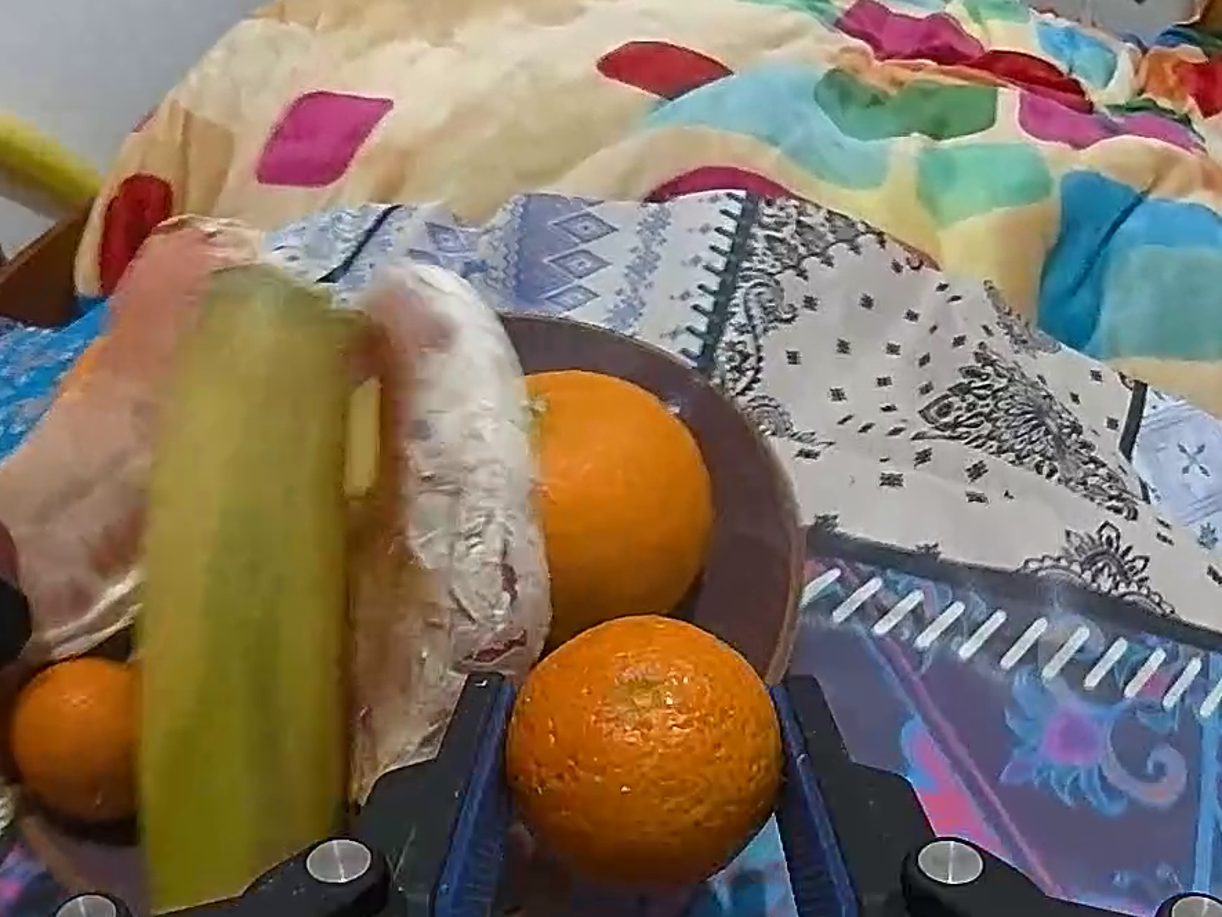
In reality, the orange near (646, 736) is 3 cm wide.
The camera is separated from the orange near (646, 736) by 10 cm.
